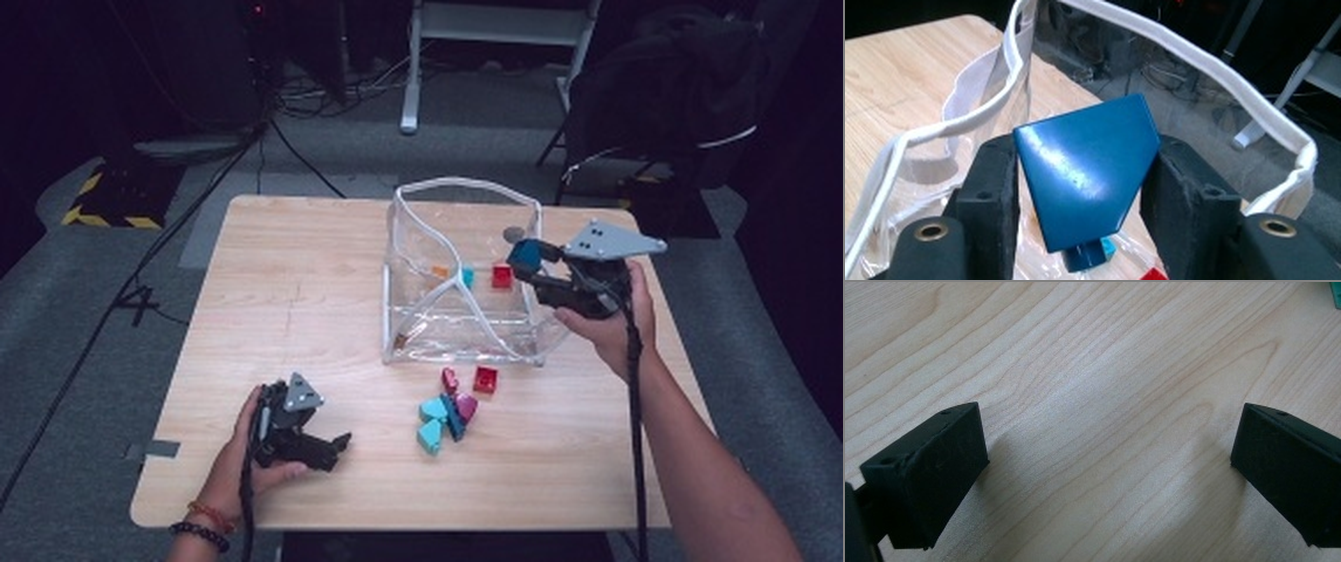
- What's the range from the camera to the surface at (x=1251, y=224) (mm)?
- 71 mm
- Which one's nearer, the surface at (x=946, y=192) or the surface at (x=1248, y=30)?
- the surface at (x=946, y=192)
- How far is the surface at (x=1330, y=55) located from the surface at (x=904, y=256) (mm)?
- 1987 mm
